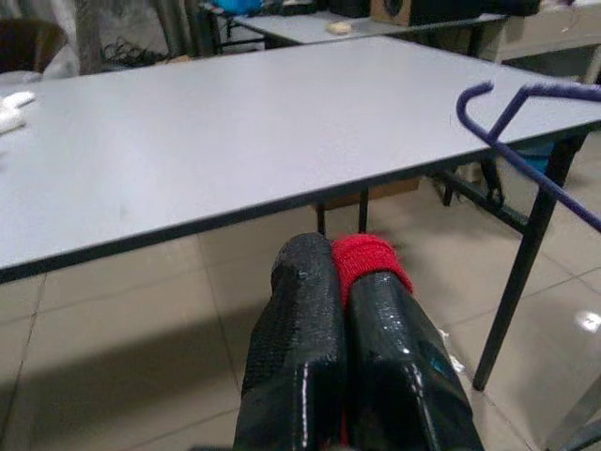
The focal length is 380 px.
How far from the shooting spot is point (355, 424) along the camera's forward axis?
64 millimetres

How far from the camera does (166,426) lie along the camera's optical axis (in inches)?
34.34

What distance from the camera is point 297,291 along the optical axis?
69mm

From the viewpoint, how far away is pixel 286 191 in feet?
1.23

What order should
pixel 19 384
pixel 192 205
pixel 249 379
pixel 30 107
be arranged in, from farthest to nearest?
pixel 19 384 → pixel 30 107 → pixel 192 205 → pixel 249 379

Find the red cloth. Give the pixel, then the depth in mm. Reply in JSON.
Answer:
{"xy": [367, 261], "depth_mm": 78}

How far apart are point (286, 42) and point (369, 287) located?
1095 millimetres

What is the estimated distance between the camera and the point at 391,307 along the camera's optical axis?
0.07 metres

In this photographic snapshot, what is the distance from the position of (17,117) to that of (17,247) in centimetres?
36.7

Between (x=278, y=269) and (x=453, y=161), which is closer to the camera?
(x=278, y=269)

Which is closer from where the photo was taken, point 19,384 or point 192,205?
point 192,205

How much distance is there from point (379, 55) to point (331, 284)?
0.87 m

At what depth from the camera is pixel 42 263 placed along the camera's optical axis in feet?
1.03

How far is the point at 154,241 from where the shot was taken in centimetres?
34.2

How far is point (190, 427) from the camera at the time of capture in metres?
0.86

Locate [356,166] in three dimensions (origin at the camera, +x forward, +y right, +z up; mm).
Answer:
(407, 57, 63)

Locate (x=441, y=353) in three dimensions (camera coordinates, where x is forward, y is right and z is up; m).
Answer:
(0.064, 0.023, -0.021)

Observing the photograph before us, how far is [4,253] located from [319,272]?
1.141ft
